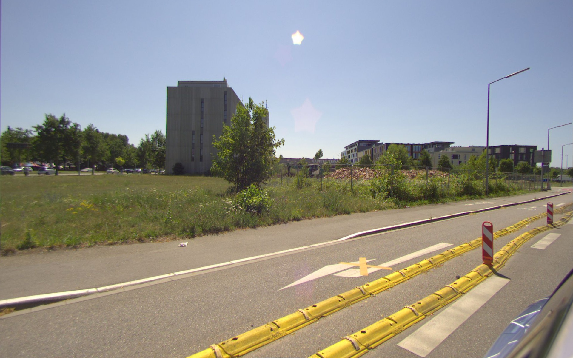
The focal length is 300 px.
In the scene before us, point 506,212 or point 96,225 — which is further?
point 506,212

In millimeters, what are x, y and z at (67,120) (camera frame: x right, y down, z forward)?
(-37425, -9147, 51631)

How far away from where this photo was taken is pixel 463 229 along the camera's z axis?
27.9 ft

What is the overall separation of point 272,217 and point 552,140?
4980 centimetres

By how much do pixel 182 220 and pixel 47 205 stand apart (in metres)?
6.27

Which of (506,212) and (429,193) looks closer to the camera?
(506,212)

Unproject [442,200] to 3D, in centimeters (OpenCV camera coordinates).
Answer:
(904, 135, 1680)

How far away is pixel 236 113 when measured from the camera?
16.7 m

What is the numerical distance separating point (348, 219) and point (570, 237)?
221 inches

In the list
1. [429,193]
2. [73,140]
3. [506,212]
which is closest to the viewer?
[506,212]

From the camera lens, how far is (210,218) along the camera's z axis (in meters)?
7.89

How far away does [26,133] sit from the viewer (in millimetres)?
73559

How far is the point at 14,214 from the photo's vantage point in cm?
850

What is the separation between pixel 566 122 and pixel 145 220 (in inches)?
2092

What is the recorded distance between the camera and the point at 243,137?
1641 cm

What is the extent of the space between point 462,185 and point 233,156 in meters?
15.6

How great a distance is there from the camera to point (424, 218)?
10.4m

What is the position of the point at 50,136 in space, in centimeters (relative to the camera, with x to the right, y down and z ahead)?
(-3978, -652, 5072)

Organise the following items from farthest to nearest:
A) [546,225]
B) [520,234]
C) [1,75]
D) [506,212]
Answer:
[506,212] > [546,225] > [520,234] > [1,75]

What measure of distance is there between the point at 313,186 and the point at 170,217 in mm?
14616

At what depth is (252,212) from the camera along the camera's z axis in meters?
8.76

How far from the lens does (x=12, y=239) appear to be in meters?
5.04

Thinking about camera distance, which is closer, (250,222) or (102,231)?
(102,231)
